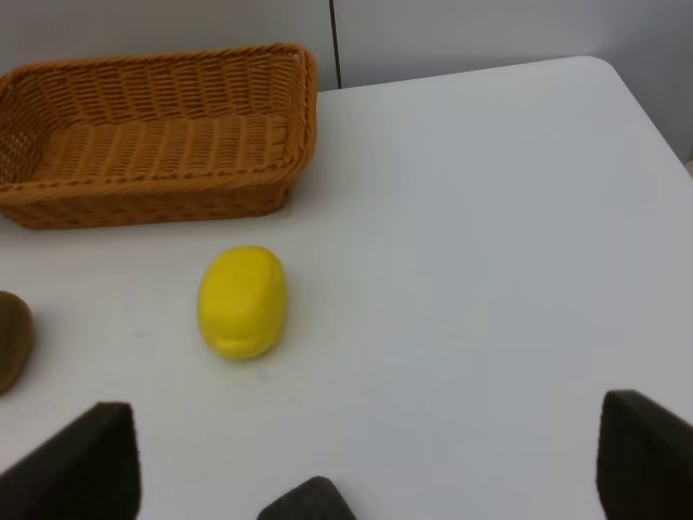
The real width of the lemon is roughly 6.1 cm.
